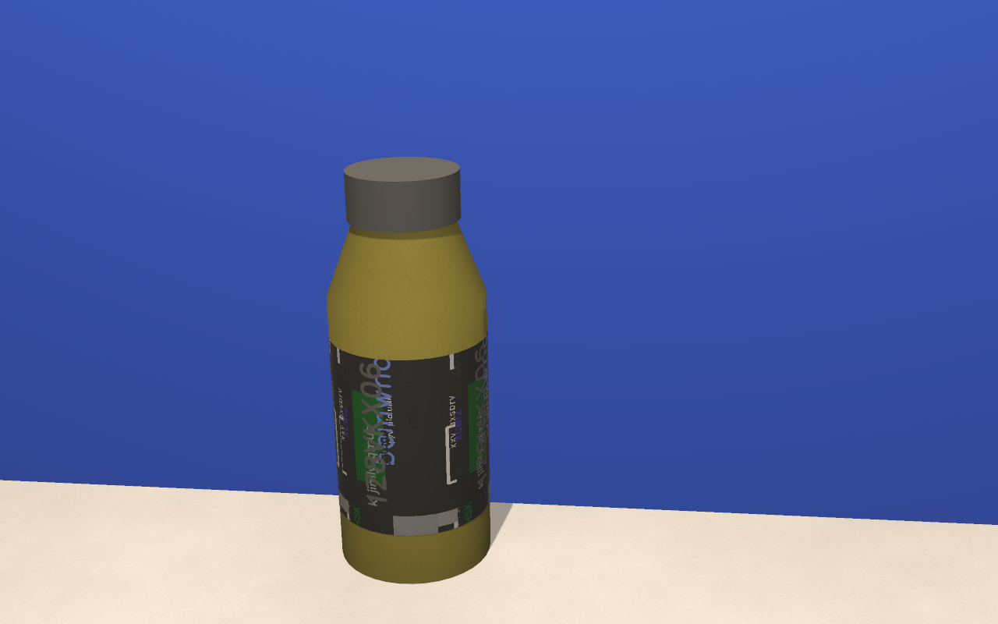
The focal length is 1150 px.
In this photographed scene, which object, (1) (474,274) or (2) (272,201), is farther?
(2) (272,201)

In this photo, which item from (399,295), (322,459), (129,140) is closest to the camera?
(399,295)

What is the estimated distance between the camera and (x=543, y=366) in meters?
0.62

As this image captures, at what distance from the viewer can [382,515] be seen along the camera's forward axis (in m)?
0.31

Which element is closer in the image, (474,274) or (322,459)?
(474,274)

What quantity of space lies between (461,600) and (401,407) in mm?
55

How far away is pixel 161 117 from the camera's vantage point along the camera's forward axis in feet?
1.97

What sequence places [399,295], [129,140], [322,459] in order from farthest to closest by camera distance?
[322,459] → [129,140] → [399,295]

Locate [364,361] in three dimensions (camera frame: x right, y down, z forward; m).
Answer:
(-0.034, 0.013, 0.295)

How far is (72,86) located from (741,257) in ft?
1.17

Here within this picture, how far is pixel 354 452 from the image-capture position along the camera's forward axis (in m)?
0.31

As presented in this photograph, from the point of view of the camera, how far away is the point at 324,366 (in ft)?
2.09

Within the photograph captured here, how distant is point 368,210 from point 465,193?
30.9cm

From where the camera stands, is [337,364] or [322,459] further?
[322,459]

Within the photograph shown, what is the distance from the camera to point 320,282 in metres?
0.62

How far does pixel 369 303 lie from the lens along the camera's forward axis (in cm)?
29.1

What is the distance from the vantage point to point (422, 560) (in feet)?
1.02

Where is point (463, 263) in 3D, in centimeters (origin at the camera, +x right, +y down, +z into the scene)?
(-0.9, -1.3, 29.8)

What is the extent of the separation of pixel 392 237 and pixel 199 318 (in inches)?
14.68

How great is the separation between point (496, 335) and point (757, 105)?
0.18m

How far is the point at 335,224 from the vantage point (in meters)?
0.61

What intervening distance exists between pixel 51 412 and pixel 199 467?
0.09 meters

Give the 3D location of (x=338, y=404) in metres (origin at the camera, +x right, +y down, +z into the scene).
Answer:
(-0.043, 0.025, 0.308)
